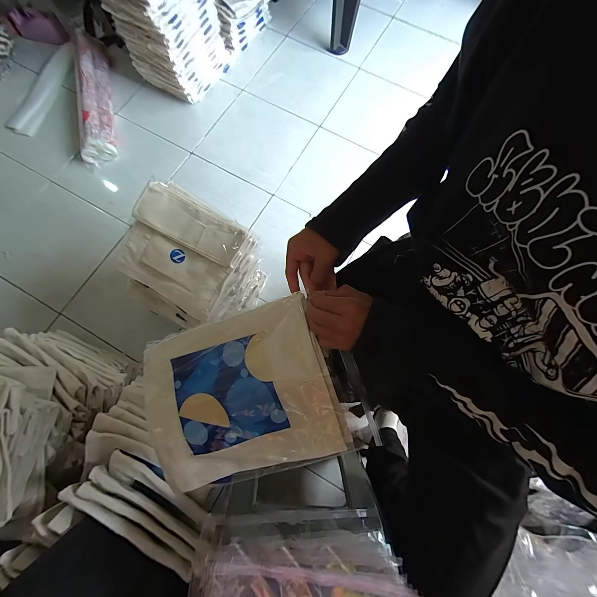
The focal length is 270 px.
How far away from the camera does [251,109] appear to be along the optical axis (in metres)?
1.212

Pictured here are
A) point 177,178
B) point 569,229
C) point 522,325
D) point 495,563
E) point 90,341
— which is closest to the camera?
point 569,229

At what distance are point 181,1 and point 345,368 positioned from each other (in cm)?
134.3

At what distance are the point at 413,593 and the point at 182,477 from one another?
0.360m

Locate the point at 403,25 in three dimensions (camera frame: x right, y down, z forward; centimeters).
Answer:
(50.7, -132.2, 130.9)

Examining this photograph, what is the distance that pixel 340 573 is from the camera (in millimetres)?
380

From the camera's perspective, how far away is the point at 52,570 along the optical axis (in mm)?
454

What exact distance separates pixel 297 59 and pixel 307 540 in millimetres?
1737

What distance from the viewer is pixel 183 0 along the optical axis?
3.104 feet

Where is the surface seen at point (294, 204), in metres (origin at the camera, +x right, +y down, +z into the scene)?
(-0.018, -0.384, 1.100)

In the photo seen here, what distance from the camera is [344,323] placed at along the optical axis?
0.316 meters

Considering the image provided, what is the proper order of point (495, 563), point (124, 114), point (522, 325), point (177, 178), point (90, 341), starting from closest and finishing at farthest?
point (522, 325)
point (495, 563)
point (90, 341)
point (177, 178)
point (124, 114)

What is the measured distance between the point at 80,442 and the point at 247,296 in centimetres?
56.6

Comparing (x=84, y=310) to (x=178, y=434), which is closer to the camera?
(x=178, y=434)

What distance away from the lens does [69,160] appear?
111.4cm

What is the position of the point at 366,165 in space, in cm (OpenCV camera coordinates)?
(30.0, -58.5, 119.0)

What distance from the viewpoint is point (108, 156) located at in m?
1.100

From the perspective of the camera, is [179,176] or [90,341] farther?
[179,176]

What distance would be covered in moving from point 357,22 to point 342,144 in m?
0.585

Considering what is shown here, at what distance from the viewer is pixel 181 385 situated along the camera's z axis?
0.405 metres

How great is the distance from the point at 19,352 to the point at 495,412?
99.5cm

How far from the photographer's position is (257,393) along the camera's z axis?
1.276 ft

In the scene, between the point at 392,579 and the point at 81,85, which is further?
the point at 81,85
